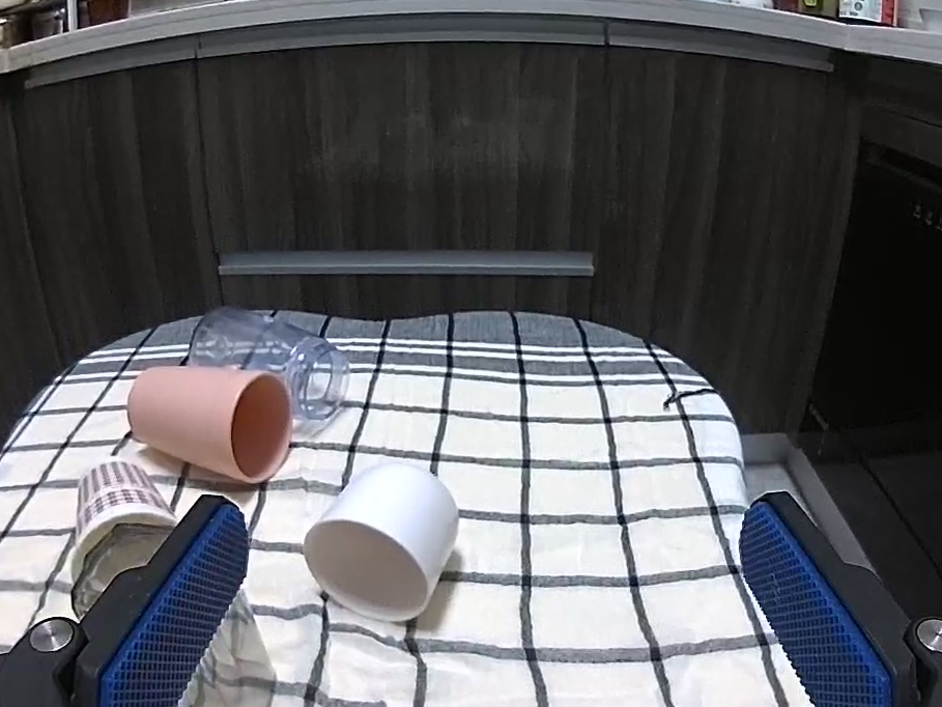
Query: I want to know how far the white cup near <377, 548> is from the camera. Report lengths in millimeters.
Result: 280 mm
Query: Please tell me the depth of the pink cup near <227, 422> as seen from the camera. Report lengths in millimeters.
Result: 359 mm
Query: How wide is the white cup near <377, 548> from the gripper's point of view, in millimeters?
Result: 61 mm
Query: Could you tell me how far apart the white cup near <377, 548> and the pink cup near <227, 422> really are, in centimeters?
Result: 14.1 cm
